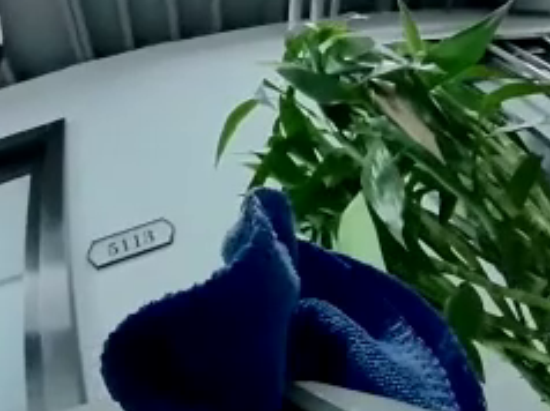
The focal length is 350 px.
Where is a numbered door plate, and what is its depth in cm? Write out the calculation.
Location: (149, 236)
Opposite edges: (89, 257), (175, 228)
Size in the image = sqrt((175 - 89)^2 + (257 - 228)^2) = 91 px
Real size: about 27.0 cm
Distance from the camera = focal length * real size / size in the image = 350 * 27.0 / 91 = 103.8 cm
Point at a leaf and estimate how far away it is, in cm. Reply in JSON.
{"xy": [380, 174], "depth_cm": 37.0}
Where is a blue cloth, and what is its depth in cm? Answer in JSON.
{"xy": [202, 368], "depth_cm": 7.8}
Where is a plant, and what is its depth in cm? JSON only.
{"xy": [396, 130], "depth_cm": 42.2}
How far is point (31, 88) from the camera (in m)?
1.820
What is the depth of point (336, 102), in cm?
52.4
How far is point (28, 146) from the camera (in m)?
1.402
